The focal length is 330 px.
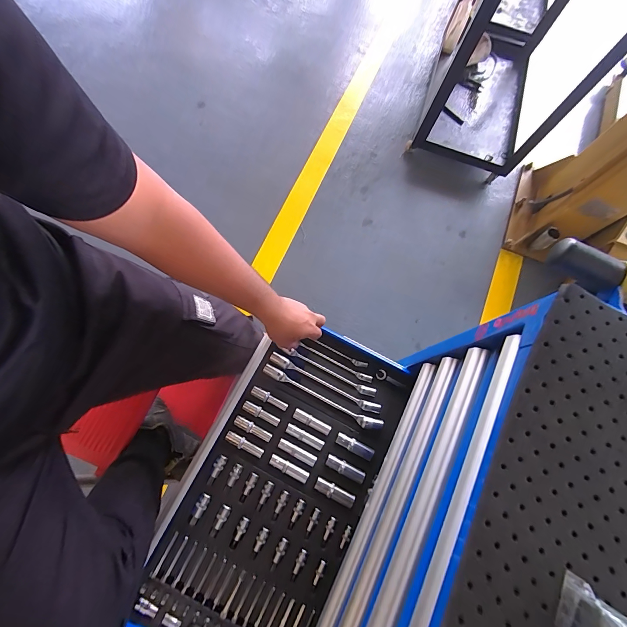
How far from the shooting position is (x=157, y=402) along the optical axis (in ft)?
2.66

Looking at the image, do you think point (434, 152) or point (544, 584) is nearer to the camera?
point (544, 584)

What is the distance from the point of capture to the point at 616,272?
357 mm

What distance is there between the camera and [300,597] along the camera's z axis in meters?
0.56

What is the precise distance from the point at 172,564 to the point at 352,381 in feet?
1.46

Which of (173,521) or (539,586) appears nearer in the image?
(539,586)

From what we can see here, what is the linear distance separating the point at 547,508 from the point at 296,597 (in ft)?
1.63

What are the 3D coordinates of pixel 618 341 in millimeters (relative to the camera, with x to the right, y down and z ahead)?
(276, 26, 297)

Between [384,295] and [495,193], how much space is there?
2.543 ft

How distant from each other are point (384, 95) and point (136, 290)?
1764 mm

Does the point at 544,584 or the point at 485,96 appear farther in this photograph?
the point at 485,96

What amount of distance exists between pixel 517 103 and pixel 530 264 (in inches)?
34.85

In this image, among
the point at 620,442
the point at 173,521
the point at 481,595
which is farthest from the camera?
the point at 173,521

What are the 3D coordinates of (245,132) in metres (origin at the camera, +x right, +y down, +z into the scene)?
(-0.327, -0.864, 1.571)

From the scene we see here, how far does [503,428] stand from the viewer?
0.917ft

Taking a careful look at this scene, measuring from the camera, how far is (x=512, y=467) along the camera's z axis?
269 millimetres

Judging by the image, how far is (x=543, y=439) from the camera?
0.28 metres

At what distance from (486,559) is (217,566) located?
0.50 meters

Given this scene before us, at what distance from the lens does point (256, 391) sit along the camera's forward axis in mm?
650

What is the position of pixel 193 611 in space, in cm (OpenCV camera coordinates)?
(-19.8, 49.0, 54.2)

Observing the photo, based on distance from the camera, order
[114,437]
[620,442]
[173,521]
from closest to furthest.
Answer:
1. [620,442]
2. [173,521]
3. [114,437]

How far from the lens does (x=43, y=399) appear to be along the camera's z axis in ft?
1.29

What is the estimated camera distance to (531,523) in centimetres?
25.9
